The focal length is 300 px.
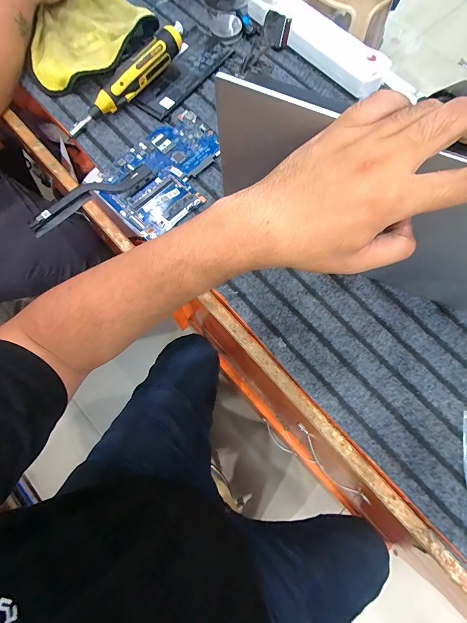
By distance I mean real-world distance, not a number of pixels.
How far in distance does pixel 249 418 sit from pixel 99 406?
54.5 centimetres

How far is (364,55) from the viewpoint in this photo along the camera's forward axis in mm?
466

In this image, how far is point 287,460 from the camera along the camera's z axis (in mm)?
1033

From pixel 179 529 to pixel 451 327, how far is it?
1.323 ft

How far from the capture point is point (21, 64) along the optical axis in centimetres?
47.0

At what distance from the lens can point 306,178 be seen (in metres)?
0.189

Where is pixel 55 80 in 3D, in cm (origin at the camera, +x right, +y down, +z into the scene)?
(-27.1, -35.3, 46.5)

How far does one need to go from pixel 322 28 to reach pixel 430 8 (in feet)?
6.394

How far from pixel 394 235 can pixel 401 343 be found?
0.217m

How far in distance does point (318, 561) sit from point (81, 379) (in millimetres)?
537

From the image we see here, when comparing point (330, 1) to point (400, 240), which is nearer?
point (400, 240)

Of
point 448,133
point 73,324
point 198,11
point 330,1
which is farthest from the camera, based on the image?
point 330,1

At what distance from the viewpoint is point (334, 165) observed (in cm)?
18.3

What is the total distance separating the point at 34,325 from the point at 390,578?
1364mm

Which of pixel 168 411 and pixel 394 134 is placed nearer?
pixel 394 134

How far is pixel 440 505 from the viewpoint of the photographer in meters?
0.325

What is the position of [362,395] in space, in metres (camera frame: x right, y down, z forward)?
(0.150, 0.098, 0.354)

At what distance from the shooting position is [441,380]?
14.18 inches

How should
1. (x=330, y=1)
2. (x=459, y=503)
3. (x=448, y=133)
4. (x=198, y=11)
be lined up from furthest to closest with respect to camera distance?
(x=330, y=1) → (x=198, y=11) → (x=459, y=503) → (x=448, y=133)

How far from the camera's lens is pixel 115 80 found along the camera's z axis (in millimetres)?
444

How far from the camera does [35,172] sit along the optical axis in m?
1.092

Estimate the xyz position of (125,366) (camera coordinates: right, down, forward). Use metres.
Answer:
(-0.402, 0.204, 1.134)
